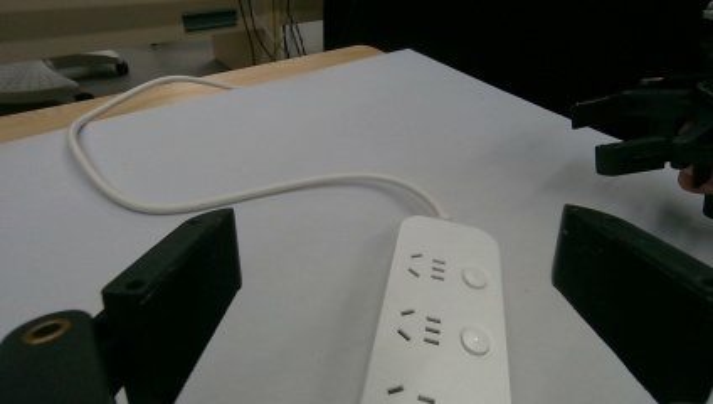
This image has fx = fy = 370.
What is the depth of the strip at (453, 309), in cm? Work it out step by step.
Real size ~ 6.9 cm
Opposite edges: (382, 309), (503, 309)
Size in the image = 503 - 382 = 121 px
Distance = focal length * real size / size in the image = 370 * 6.9 / 121 = 21.1 cm
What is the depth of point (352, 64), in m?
0.533
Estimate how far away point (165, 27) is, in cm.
122.0
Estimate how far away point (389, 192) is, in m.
0.320
